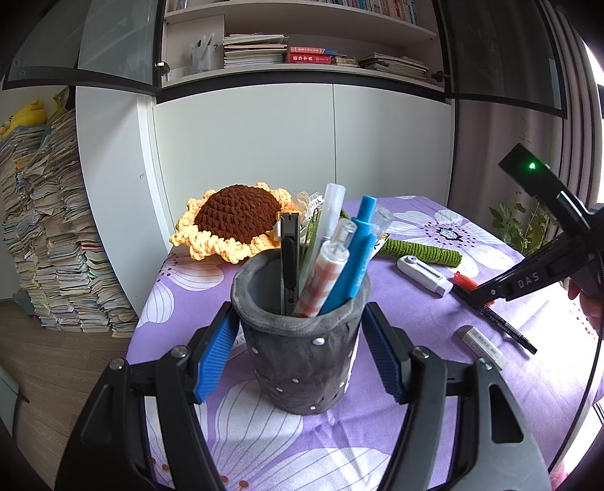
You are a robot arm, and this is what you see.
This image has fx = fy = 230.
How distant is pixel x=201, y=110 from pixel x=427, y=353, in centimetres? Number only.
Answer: 66.4
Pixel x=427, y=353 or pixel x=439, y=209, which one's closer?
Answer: pixel x=427, y=353
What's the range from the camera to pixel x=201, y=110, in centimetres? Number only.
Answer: 49.6
